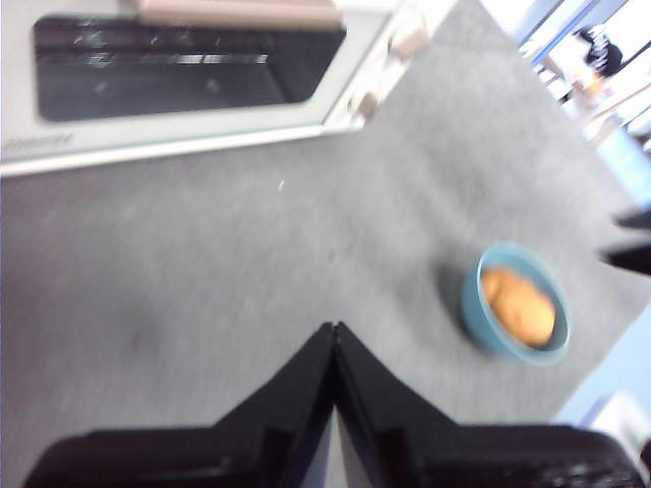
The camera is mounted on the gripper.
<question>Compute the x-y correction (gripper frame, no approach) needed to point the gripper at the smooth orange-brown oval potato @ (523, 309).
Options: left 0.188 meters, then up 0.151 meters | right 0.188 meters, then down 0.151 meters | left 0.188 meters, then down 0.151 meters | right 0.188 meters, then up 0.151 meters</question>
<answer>right 0.188 meters, then down 0.151 meters</answer>
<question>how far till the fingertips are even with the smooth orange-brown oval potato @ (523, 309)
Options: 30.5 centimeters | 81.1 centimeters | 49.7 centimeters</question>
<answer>30.5 centimeters</answer>
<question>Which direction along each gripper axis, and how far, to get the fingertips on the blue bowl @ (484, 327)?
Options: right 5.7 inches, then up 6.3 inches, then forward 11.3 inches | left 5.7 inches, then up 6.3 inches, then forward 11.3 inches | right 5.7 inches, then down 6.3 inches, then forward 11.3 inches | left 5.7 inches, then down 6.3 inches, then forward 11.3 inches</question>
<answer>right 5.7 inches, then down 6.3 inches, then forward 11.3 inches</answer>
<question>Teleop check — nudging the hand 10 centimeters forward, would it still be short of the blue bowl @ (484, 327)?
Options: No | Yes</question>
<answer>Yes</answer>
